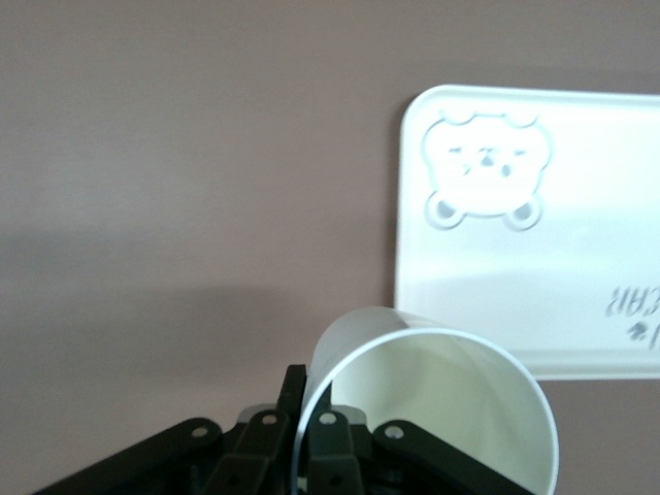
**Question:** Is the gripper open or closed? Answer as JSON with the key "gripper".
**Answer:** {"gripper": "closed"}

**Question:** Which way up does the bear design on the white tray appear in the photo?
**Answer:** Upside down

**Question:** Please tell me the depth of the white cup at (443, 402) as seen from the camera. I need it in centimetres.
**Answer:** Roughly 18.3cm.

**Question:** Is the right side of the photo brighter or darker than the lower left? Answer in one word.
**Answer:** Brighter

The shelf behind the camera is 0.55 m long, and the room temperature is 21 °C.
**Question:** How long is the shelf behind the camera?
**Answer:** The shelf behind the camera is 0.55 m long.

